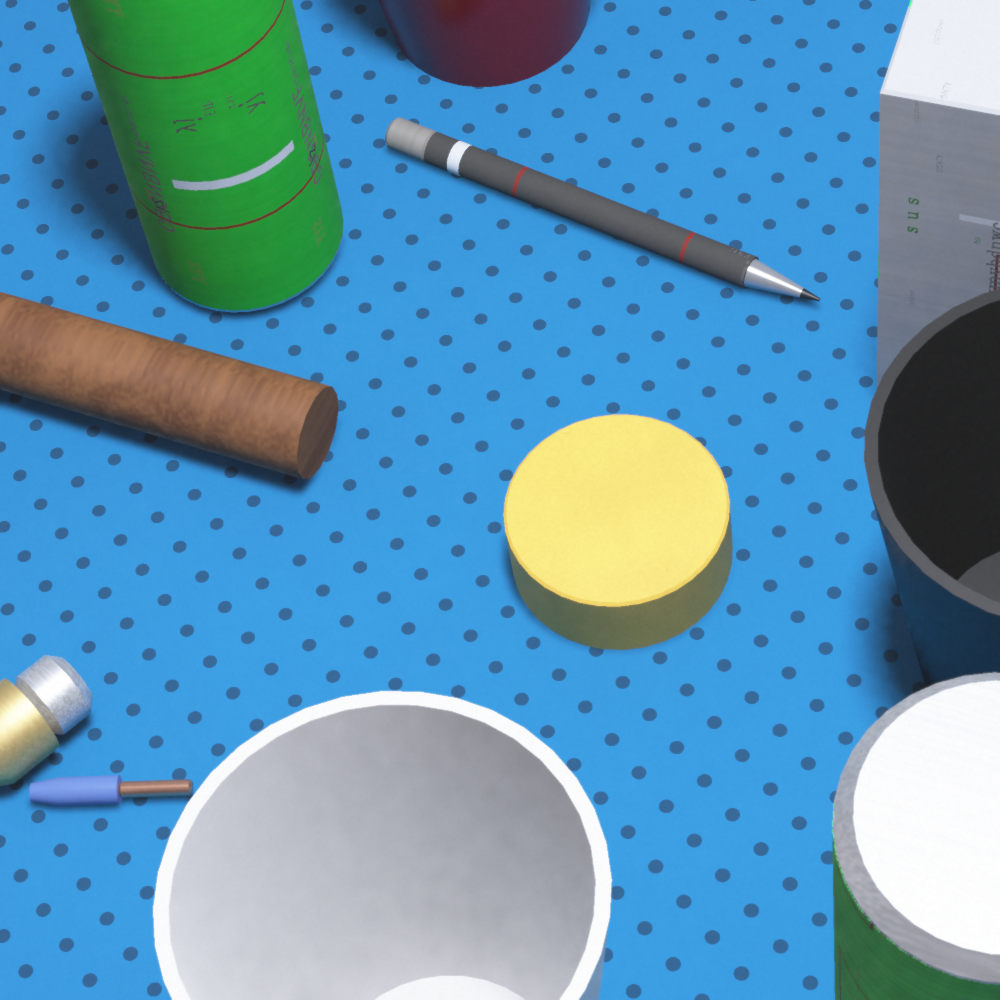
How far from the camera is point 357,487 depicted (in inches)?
30.31

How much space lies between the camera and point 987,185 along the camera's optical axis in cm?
67.2

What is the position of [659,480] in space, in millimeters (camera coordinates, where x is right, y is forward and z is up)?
(39, 734, 5)

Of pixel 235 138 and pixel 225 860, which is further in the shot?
pixel 235 138

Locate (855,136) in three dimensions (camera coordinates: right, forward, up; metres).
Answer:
(0.097, 0.815, 0.099)

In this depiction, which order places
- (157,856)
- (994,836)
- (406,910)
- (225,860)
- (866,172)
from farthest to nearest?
1. (866,172)
2. (157,856)
3. (406,910)
4. (225,860)
5. (994,836)

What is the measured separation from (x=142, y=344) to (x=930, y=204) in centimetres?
21.2

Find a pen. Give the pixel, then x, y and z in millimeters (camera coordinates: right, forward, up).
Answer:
[589, 209], at (24, 800, 78)

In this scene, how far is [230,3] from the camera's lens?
704mm

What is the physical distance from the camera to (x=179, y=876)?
0.595m

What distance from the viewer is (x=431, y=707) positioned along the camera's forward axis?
1.988 feet

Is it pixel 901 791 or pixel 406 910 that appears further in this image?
pixel 406 910

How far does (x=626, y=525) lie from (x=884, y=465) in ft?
0.289

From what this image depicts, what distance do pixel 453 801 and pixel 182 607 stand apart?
147mm

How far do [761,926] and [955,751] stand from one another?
0.426ft

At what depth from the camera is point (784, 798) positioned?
710 millimetres

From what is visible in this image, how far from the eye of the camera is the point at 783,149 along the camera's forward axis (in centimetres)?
81.5

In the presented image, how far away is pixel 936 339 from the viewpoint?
66.8 cm
